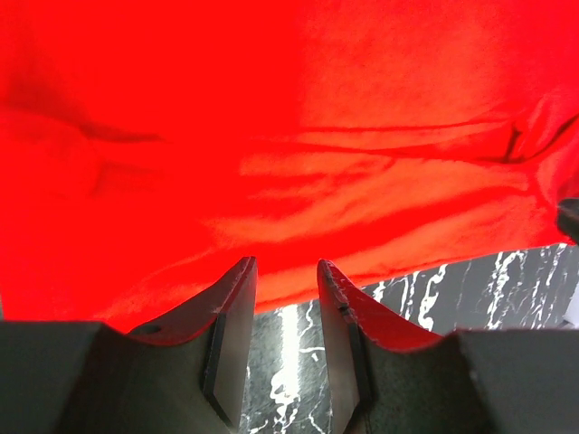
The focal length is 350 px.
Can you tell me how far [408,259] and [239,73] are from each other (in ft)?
0.701

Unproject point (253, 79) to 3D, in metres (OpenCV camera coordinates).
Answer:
(-0.019, -0.072, 0.179)

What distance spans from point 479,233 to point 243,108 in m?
0.284

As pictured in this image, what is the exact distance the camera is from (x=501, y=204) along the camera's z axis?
1.148 feet

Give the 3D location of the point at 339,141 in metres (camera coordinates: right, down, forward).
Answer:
(0.031, -0.050, 0.222)

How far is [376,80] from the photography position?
21.9 cm

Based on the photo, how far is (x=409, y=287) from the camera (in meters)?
0.329

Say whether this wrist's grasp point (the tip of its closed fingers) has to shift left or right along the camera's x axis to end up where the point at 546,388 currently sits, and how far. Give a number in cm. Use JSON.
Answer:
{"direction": "right", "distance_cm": 2.4}

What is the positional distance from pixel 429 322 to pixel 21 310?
351 millimetres

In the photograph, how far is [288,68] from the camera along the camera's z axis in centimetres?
18.6

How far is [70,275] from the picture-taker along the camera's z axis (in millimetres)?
171

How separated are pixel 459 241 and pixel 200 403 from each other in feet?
1.084

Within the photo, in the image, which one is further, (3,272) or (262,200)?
(262,200)

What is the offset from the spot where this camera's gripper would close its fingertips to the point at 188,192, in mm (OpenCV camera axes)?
(-52, -34, 36)

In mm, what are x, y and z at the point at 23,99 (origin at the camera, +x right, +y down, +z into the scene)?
(-106, -48, 138)

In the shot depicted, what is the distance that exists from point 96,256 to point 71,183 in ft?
0.127

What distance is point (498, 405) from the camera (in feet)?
0.098

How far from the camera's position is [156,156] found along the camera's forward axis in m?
0.170

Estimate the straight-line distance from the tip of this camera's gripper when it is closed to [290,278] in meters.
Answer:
0.098

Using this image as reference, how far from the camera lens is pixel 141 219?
0.585ft

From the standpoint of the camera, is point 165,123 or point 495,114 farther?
point 495,114

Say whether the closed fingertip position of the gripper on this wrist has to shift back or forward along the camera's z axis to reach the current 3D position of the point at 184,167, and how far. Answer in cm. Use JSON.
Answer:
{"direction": "forward", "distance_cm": 3.0}

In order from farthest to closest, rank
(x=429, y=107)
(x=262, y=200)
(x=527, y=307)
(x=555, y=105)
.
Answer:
(x=527, y=307), (x=555, y=105), (x=429, y=107), (x=262, y=200)

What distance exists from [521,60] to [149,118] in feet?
0.951

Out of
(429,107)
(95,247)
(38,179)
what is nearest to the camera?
(38,179)

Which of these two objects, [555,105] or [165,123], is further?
[555,105]

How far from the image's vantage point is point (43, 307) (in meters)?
0.169
